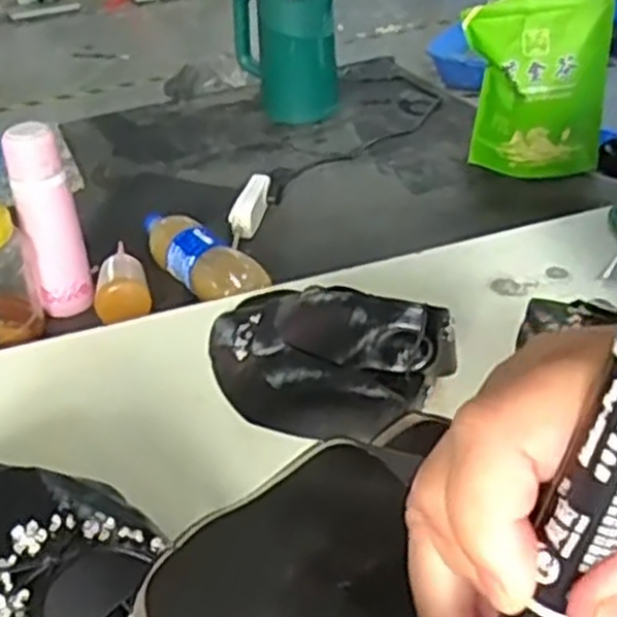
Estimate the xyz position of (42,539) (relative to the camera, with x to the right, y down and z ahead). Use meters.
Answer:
(-0.166, 0.143, 0.514)

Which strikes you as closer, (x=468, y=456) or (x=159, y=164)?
(x=468, y=456)

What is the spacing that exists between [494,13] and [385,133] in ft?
1.00

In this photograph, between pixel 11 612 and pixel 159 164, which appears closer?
pixel 11 612

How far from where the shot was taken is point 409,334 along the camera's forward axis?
0.67m

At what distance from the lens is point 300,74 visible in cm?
134.9

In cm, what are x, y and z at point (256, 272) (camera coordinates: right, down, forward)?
(-5.9, -4.1, 92.5)

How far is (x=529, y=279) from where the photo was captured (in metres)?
0.89

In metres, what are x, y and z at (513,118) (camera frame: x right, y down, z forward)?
(0.294, -0.274, 1.163)

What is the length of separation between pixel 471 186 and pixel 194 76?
1.65 metres

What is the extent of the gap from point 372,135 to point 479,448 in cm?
122.0

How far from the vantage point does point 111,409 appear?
75.0 cm

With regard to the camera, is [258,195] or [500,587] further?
[258,195]

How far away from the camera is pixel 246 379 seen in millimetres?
766

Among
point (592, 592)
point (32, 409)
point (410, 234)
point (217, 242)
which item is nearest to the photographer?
point (592, 592)

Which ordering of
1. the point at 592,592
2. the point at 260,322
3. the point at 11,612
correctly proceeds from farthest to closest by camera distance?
the point at 260,322, the point at 11,612, the point at 592,592

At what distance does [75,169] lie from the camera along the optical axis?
1231 mm

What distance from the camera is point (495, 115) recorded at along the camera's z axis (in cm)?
117.8

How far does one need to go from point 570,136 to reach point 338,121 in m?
0.39

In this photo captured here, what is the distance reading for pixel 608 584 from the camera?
0.553ft

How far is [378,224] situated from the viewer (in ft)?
3.72

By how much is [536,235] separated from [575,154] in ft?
0.92

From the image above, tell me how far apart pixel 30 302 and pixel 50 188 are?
15.3cm
